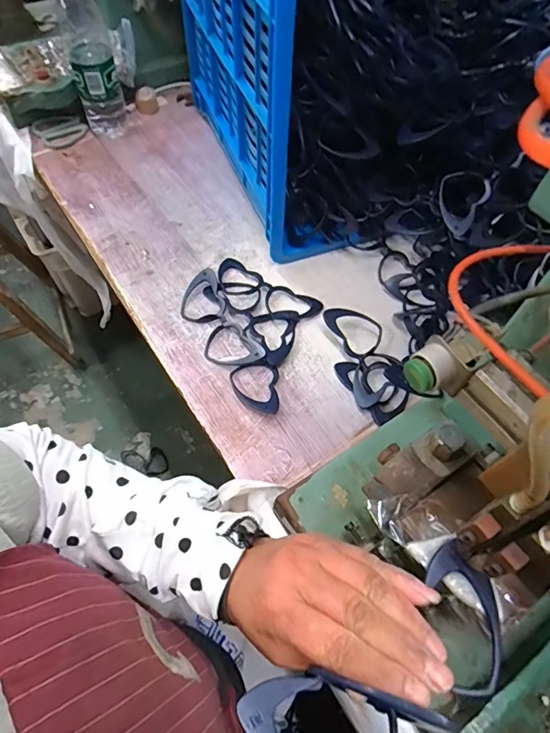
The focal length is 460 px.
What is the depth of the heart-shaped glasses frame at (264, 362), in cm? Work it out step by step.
Opposite edges: (276, 312), (254, 411)
Real size ≈ 12.1 cm
Apparent size = √((276 − 254)² + (411 − 312)²) = 101 px
Depth = focal length × real size / apparent size = 460 × 12.1 / 101 = 55.1 cm
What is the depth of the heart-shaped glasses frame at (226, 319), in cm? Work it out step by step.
Opposite edges: (196, 275), (252, 365)
Real size ≈ 13.1 cm
Apparent size = √((252 − 196)² + (365 − 275)²) = 106 px
Depth = focal length × real size / apparent size = 460 × 13.1 / 106 = 56.8 cm
